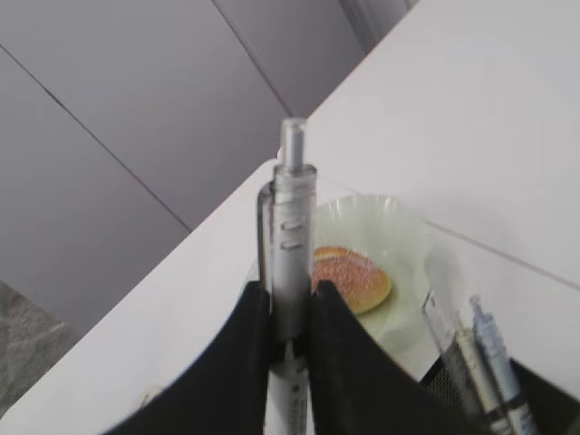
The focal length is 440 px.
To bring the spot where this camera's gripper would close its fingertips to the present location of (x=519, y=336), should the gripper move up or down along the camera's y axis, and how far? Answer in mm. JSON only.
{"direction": "down", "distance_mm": 81}

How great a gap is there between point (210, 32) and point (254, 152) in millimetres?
332

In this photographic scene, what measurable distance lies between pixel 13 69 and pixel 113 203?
36.5cm

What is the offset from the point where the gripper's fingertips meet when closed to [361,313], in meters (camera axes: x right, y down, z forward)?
(0.068, 0.084, 0.314)

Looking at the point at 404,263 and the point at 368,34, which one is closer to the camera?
the point at 404,263

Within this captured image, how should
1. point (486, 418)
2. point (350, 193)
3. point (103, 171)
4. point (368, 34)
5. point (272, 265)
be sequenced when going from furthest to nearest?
point (368, 34), point (103, 171), point (350, 193), point (486, 418), point (272, 265)

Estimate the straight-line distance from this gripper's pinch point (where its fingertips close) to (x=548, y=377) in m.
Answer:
0.291

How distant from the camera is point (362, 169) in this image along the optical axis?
2.046 feet

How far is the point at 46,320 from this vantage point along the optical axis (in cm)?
273.8

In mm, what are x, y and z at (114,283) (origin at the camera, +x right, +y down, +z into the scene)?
(-473, 219, 1190)

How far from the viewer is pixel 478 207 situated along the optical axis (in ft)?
1.522

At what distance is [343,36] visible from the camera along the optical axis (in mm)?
1292

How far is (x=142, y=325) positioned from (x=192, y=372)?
648mm

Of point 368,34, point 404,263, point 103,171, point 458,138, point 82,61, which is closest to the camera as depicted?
point 404,263

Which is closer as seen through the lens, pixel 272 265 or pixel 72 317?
pixel 272 265

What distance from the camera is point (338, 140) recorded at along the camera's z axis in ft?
2.364

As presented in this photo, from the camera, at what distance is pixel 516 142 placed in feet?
1.624

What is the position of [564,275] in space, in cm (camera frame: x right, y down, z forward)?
(22.2, 6.1, 36.6)

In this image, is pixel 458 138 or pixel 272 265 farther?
pixel 458 138

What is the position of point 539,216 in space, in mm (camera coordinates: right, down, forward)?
(230, 14, 416)

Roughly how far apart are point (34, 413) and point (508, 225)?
70.3 cm

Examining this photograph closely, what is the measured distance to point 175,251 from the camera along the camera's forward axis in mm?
774

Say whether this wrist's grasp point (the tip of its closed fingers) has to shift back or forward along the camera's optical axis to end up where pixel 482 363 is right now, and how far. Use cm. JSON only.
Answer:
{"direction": "forward", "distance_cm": 12.0}

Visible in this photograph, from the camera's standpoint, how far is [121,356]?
2.115 ft

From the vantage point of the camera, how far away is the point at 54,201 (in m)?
1.064

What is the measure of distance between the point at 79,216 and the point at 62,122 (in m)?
0.228

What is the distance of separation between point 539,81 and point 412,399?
57.7cm
